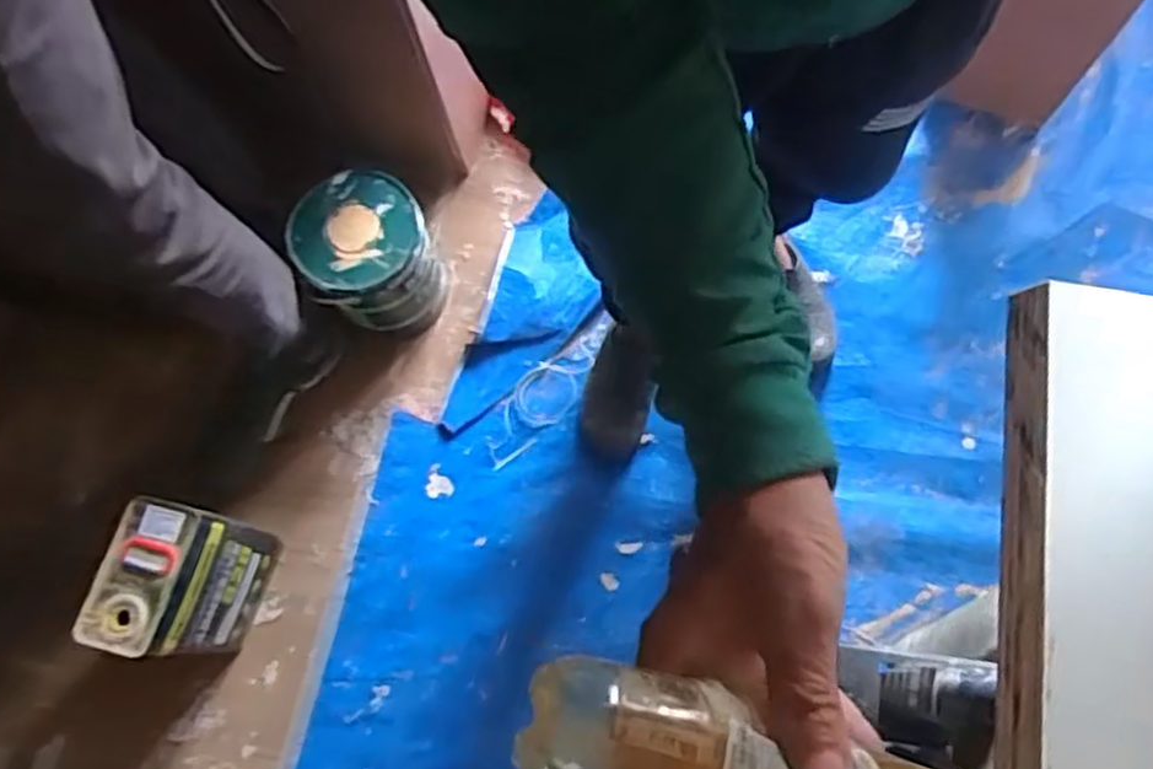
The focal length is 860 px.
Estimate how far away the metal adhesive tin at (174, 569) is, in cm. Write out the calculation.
Edges: (186, 505), (124, 659)
Physical size: about 21.7 cm
Size in pixels = sqrt((186 - 124)^2 + (659 - 505)^2) = 166 px
Distance = focal length * physical size / size in pixels = 860 * 21.7 / 166 = 112.4 cm
